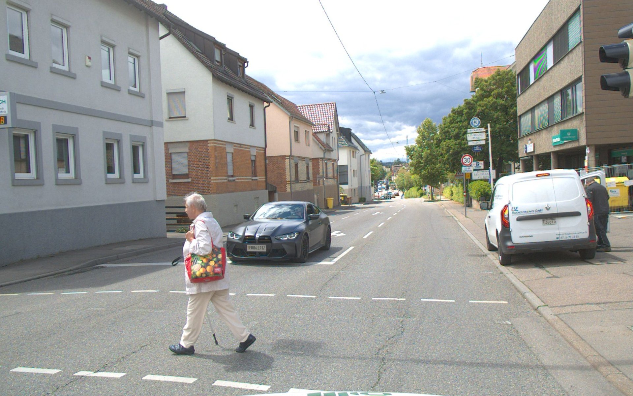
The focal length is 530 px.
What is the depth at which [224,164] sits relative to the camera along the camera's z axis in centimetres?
2824

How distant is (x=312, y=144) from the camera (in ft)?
164

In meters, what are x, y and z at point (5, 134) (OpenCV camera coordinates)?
(-8.04, -1.45, 13.53)

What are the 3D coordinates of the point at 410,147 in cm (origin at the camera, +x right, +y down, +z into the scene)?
(1276, -655, 7664)

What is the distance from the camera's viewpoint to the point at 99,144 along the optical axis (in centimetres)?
1742

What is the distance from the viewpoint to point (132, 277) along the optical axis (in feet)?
37.1

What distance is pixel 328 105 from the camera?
6135cm

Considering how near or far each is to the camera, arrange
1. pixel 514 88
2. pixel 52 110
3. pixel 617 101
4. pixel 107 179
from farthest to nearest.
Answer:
pixel 514 88 > pixel 617 101 > pixel 107 179 > pixel 52 110

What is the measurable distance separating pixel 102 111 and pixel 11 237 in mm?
5547

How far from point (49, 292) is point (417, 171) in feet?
223

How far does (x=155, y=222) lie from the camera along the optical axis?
815 inches

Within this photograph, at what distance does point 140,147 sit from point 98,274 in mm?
8992

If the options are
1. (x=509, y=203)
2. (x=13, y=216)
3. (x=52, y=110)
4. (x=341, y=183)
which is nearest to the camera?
(x=509, y=203)

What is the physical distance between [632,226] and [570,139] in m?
8.91

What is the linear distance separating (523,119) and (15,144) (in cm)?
3511

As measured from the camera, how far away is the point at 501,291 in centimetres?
839

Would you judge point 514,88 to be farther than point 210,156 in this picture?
Yes

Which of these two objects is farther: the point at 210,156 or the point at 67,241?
the point at 210,156

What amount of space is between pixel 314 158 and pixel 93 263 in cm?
4216

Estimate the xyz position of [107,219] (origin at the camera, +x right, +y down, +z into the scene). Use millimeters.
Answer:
(-7081, 784, 17584)

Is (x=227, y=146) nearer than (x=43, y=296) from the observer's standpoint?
No

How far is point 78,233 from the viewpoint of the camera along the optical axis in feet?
52.9

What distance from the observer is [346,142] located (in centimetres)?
7684
